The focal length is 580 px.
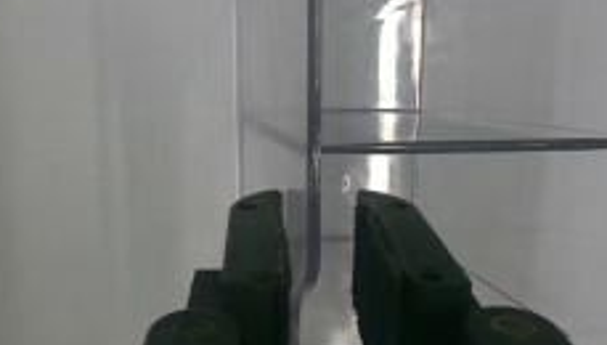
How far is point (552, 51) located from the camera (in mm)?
197

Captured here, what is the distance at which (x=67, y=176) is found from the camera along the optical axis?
170mm

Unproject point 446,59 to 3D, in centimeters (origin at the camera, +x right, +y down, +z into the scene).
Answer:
(4.5, -3.6, 19.0)

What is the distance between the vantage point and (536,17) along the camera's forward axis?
19.5 cm

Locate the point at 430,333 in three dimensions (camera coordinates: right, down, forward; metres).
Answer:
(0.017, 0.022, 0.077)

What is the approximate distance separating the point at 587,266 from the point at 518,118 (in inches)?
2.42

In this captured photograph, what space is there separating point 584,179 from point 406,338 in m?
0.154

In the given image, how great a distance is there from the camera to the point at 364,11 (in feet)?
0.599

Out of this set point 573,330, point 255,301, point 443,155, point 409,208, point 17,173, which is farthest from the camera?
point 573,330

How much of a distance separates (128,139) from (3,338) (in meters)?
0.075

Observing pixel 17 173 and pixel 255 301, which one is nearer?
pixel 255 301

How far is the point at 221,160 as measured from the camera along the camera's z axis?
17.9 centimetres

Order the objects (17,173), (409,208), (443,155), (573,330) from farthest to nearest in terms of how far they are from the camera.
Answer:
(573,330), (443,155), (17,173), (409,208)

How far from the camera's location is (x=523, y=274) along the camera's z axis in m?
0.207

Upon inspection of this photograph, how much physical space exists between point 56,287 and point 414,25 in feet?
0.458

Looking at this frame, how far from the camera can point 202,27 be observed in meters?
0.173

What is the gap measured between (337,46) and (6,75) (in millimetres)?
99

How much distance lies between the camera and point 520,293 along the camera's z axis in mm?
207

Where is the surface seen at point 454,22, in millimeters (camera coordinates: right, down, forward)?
(48, -47, 189)

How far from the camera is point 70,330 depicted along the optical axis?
17.7cm

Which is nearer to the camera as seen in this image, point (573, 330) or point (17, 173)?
point (17, 173)

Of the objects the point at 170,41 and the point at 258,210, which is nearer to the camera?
the point at 258,210

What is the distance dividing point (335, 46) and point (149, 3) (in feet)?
0.188
